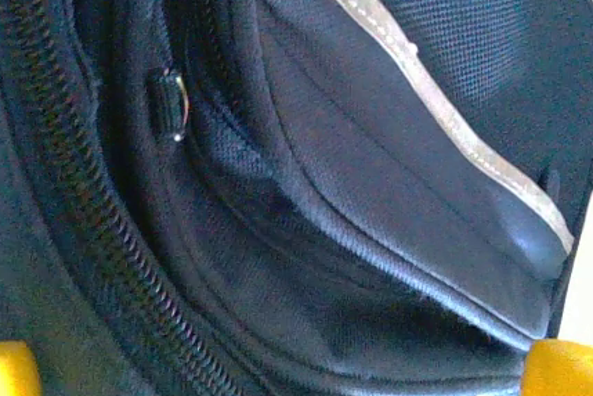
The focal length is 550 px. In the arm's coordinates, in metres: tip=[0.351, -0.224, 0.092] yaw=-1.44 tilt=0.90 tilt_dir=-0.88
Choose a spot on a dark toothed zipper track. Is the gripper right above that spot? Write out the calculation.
Dark toothed zipper track: at (55, 119)
Where the gripper would land: (223, 345)
Gap right in the picture ≈ -0.028 m
Gap up in the picture ≈ 0.042 m
Picture right, in the arm's axes = (cos(yaw), sin(yaw)) = (cos(-1.44), sin(-1.44)) = (0.130, -0.991)
Picture up, in the arm's axes = (-sin(yaw), cos(yaw)) = (0.991, 0.130)
Move = gap right × picture right + gap up × picture up = -0.028 × (0.130, -0.991) + 0.042 × (0.991, 0.130) = (0.038, 0.033) m
Target = tip + move = (0.351, -0.224) + (0.038, 0.033) = (0.389, -0.191) m
Distance to move = √(0.038² + 0.033²) = 0.050 m
Lined up (within 0.02 m)? 0.050 ≥ 0.02, so no
